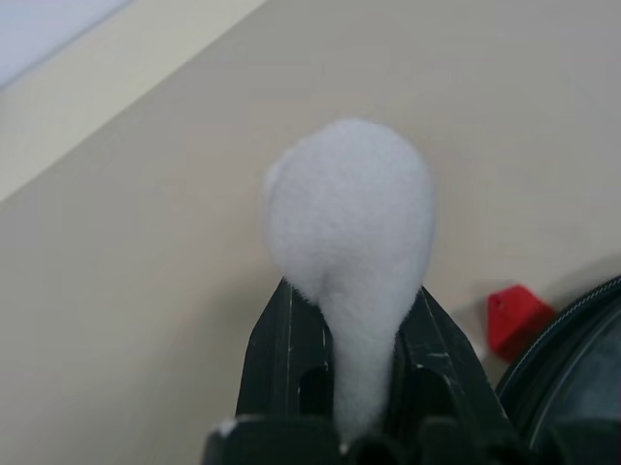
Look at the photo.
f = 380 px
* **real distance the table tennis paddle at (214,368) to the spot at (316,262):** table tennis paddle not visible
